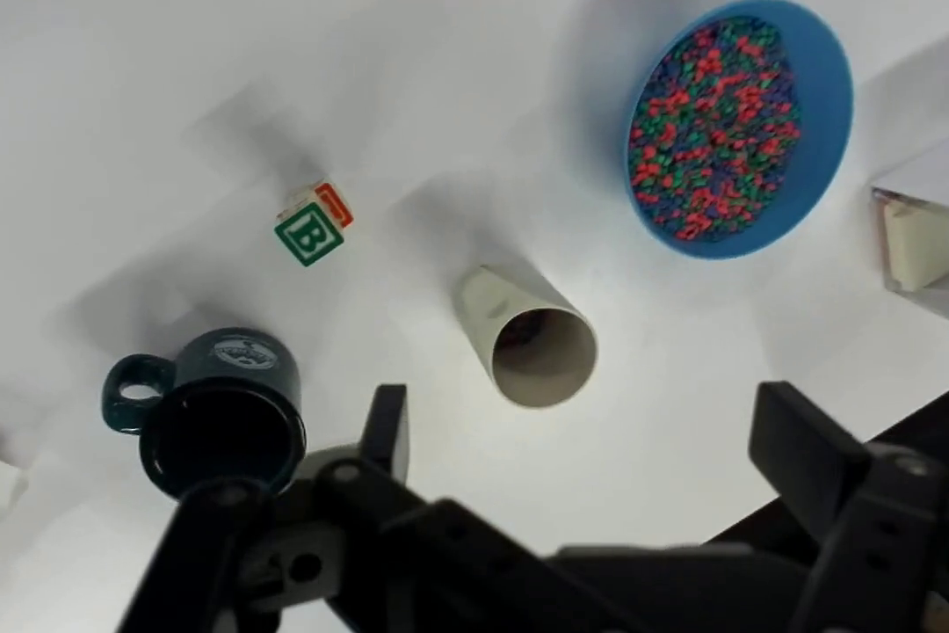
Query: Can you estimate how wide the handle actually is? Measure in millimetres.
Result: Approximately 58 mm
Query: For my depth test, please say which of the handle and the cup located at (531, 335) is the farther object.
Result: The cup
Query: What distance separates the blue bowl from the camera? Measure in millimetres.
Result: Approximately 459 mm
